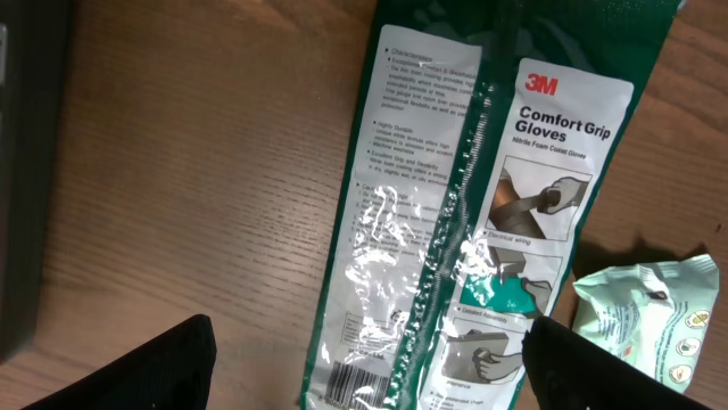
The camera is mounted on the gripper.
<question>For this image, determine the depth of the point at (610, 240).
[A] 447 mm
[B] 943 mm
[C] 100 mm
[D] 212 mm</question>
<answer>[D] 212 mm</answer>
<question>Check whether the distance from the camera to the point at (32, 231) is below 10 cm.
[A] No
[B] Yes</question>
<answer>[A] No</answer>
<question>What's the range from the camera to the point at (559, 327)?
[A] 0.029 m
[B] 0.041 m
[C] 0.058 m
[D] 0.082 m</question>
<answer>[D] 0.082 m</answer>
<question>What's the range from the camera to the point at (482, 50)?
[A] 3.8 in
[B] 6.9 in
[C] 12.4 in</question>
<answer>[B] 6.9 in</answer>
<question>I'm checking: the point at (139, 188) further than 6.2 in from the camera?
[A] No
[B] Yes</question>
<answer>[B] Yes</answer>
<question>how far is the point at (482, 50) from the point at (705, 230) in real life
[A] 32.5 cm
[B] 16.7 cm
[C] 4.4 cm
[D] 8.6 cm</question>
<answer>[B] 16.7 cm</answer>
